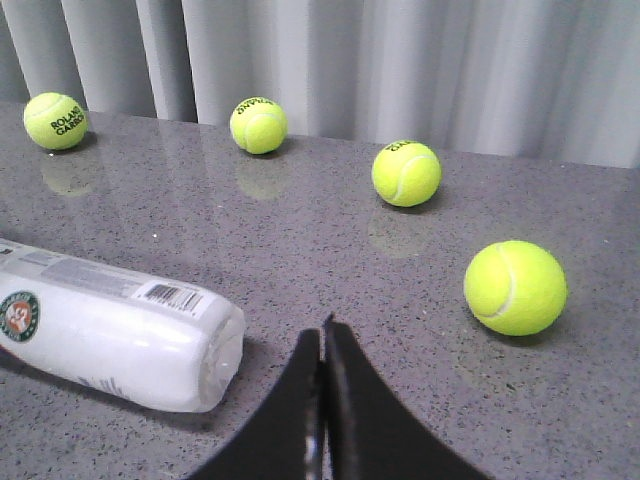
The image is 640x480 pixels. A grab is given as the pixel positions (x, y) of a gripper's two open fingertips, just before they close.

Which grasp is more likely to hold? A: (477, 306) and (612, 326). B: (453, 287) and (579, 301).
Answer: B

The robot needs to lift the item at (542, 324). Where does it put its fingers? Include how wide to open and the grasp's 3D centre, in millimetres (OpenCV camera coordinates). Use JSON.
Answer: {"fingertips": [[469, 257], [567, 332]], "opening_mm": 90, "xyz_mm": [133, 43, 346]}

